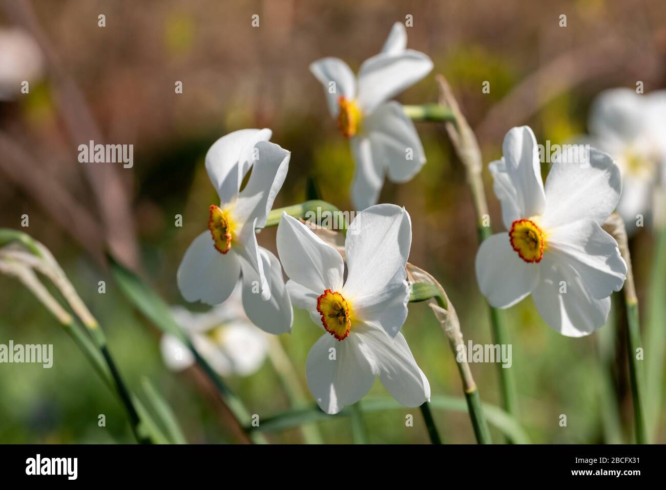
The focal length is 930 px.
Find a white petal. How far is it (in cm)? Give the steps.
Position in the image: (377, 250)
Edges: (358, 305), (393, 204)
Apparent size = √((393 - 358)² + (305 - 204)²) = 107 px
Physical size ≈ 2.9 cm
Depth = focal length · physical size / apparent size = 930 · 2.9 / 107 = 25.2 cm
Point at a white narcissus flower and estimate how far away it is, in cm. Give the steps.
Position in the image: (355, 306)
Edges: (351, 224), (367, 392)
Apparent size = √((367 - 351)² + (392 - 224)²) = 169 px
Physical size ≈ 4.7 cm
Depth = focal length · physical size / apparent size = 930 · 4.7 / 169 = 25.9 cm
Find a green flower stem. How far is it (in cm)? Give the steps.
Position in the image: (483, 217)
Edges: (441, 75), (515, 414)
Apparent size = √((515 - 441)² + (414 - 75)²) = 347 px
Physical size ≈ 11.9 cm
Depth = focal length · physical size / apparent size = 930 · 11.9 / 347 = 31.9 cm
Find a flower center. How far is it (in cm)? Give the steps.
Position in the image: (335, 314)
Edges: (326, 290), (344, 338)
Apparent size = √((344 - 326)² + (338 - 290)²) = 51 px
Physical size ≈ 1.5 cm
Depth = focal length · physical size / apparent size = 930 · 1.5 / 51 = 27.4 cm
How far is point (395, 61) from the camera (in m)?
0.33
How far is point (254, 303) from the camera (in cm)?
27.4
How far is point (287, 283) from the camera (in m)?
0.27
